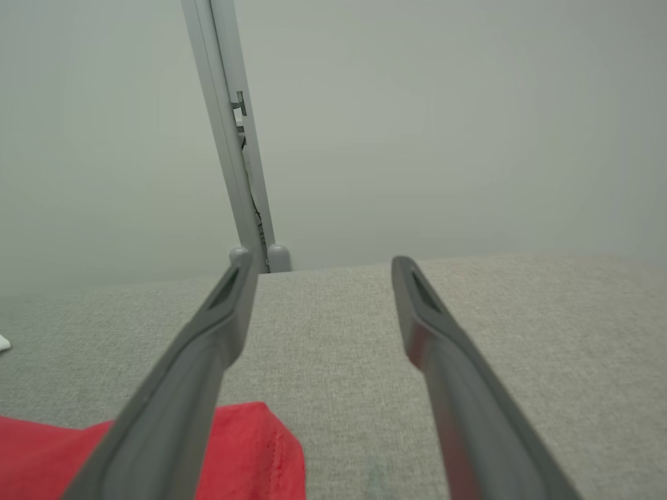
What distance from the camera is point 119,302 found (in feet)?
0.988

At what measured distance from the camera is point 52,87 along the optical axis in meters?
0.471

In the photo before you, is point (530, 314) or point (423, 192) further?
point (423, 192)

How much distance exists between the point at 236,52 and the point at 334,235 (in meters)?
0.313

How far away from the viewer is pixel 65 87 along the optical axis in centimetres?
47.1

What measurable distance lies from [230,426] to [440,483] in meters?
0.098

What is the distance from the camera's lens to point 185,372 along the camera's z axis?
0.065 meters

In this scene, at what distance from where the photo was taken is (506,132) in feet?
1.661

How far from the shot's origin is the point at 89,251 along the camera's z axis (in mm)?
611

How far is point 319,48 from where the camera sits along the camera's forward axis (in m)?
0.451

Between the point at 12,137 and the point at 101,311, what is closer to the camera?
the point at 101,311

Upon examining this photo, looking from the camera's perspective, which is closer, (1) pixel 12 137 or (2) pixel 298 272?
(2) pixel 298 272

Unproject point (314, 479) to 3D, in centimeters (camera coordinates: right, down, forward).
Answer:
(-0.9, 10.5, 15.4)

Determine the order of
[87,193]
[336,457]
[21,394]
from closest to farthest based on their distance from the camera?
[336,457]
[21,394]
[87,193]

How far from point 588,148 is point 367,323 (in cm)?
50.7

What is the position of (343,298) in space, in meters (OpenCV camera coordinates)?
(0.008, 0.040, 0.277)

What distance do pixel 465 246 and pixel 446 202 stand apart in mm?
98

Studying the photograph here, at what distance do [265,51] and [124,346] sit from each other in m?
0.406

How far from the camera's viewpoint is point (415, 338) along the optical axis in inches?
3.26

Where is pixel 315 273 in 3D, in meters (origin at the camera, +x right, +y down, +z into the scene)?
(-0.018, 0.023, 0.325)

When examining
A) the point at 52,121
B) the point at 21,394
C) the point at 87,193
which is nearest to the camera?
the point at 21,394

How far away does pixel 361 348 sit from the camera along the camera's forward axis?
0.224m

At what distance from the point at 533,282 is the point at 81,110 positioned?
62.6 cm
